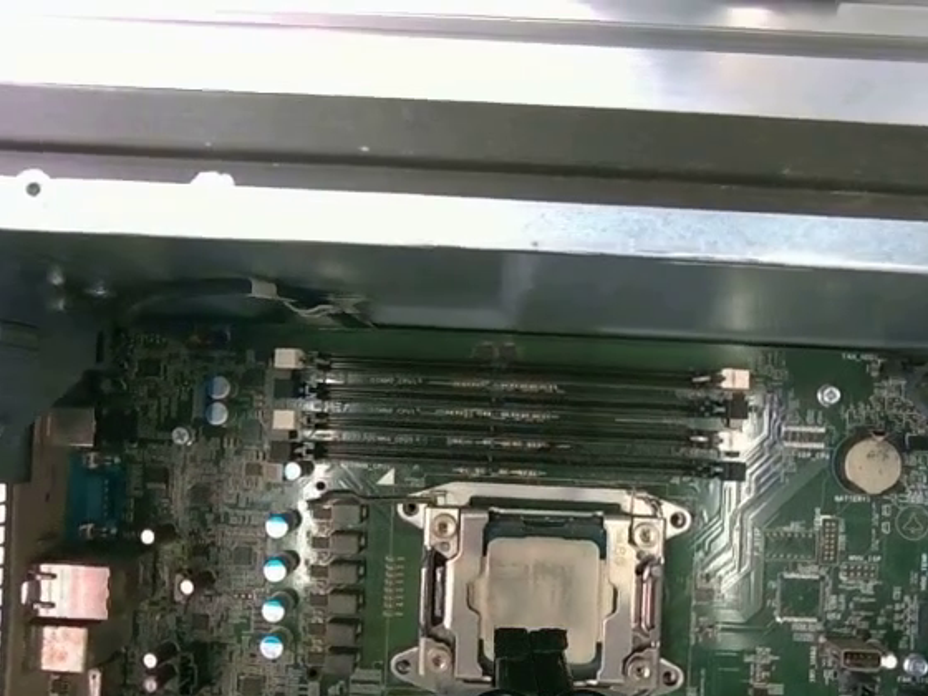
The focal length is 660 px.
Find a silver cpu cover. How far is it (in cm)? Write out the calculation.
Position in the image: (517, 555)
Edge pixels: (424, 586), (662, 594)
Size in pixels = √((662 - 424)² + (594 - 586)²) = 238 px
True size ≈ 8.2 cm
Distance from the camera = focal length · true size / size in pixels = 660 · 8.2 / 238 = 22.7 cm
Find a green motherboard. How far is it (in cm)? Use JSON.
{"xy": [801, 459], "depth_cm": 23.2}
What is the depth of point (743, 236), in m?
0.084
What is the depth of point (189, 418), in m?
0.231
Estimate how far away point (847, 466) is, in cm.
22.6
